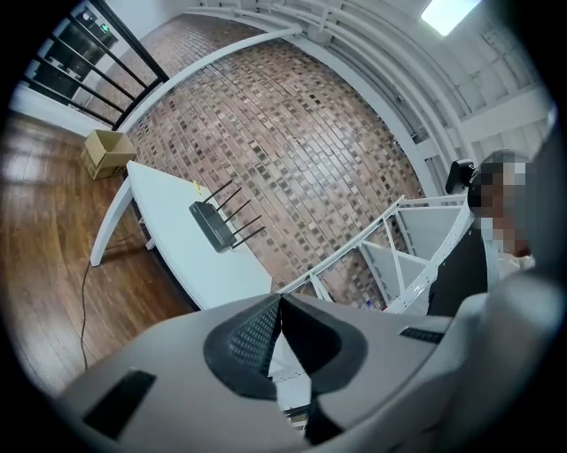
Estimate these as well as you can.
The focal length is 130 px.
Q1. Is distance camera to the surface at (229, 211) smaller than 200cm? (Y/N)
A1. Y

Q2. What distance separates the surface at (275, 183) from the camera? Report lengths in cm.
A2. 91.0cm

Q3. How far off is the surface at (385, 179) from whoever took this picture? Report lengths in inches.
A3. 37.0in

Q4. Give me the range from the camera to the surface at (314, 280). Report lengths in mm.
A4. 815mm

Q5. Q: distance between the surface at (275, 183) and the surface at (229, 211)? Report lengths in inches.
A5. 14.8in

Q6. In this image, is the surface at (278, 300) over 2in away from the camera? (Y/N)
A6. Y

